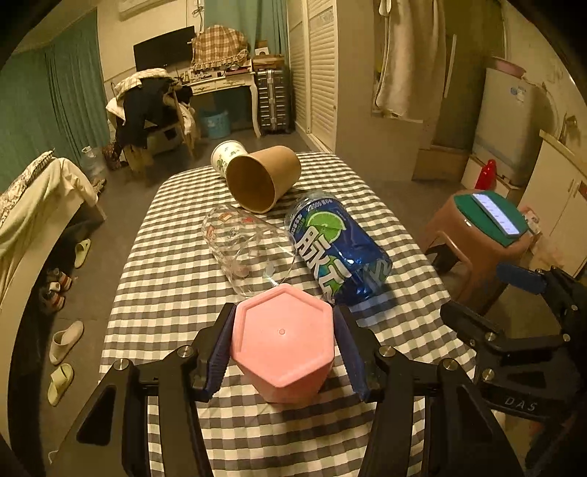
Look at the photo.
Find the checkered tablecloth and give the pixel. x=176, y=279
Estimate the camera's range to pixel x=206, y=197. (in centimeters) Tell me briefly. Roughly 36.5 centimetres from the viewpoint.
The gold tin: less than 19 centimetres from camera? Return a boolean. I don't see the gold tin anywhere in the frame.
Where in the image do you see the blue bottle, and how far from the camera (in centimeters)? x=338, y=250, 17.9 centimetres
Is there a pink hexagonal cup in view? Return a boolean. true
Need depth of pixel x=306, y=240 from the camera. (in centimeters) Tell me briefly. Around 21.1 centimetres.
